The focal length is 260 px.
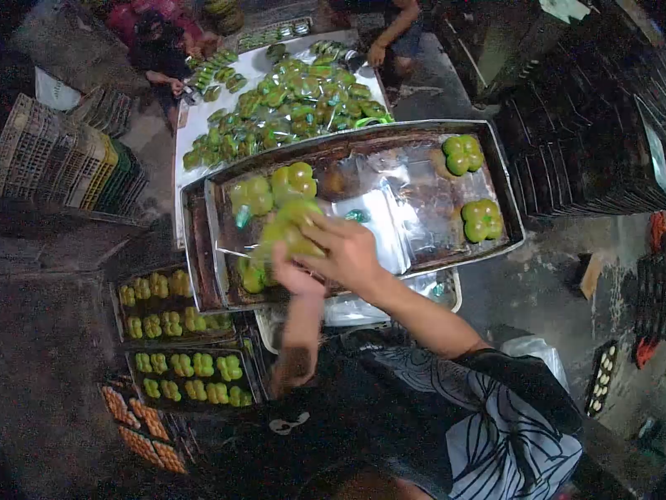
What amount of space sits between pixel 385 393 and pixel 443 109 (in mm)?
1794

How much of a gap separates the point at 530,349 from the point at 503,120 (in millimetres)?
1339

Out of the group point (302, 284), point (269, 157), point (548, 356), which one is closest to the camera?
point (302, 284)

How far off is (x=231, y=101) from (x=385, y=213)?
3.930 ft

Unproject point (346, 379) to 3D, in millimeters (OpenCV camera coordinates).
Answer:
(21, 206, 373)

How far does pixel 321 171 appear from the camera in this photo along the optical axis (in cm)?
65.0

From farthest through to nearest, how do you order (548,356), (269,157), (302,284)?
(548,356) > (269,157) > (302,284)

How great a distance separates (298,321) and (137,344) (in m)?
1.269

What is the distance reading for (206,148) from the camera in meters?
1.151

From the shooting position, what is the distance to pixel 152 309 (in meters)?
1.038

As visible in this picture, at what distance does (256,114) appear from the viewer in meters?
1.010

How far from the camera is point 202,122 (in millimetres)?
1199

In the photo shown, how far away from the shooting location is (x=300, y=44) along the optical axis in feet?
3.881

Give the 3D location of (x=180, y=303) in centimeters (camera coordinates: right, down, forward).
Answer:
(-72.5, 24.9, 104.3)

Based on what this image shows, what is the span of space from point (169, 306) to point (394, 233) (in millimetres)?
1083

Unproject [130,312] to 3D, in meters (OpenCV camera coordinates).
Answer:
(-1.116, 0.330, 1.052)

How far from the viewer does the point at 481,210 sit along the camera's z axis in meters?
0.604

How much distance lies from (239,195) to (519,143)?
5.005ft

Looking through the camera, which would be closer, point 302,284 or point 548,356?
point 302,284

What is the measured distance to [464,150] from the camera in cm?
61.1

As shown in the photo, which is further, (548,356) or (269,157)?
(548,356)

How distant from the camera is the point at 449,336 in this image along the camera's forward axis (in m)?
0.305
